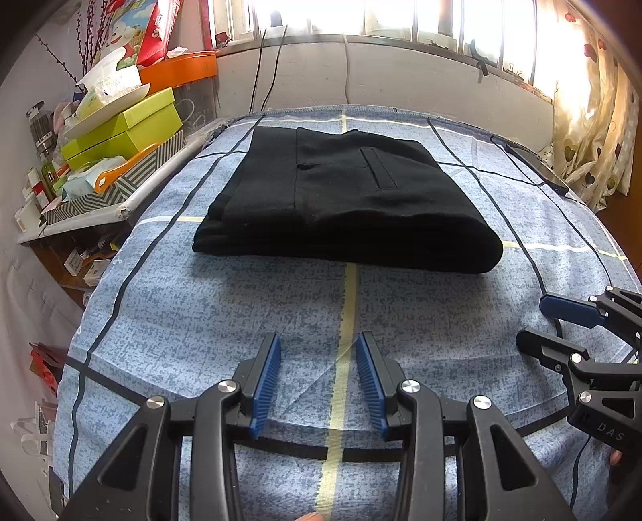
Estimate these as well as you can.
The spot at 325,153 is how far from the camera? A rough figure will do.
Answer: Looks like 22 cm.
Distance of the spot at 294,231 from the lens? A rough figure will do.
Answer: The spot at 294,231 sits about 15 cm away.
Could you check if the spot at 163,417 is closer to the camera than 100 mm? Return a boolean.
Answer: True
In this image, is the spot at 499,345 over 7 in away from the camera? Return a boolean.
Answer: False
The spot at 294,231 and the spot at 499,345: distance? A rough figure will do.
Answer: Straight line: 15 cm.
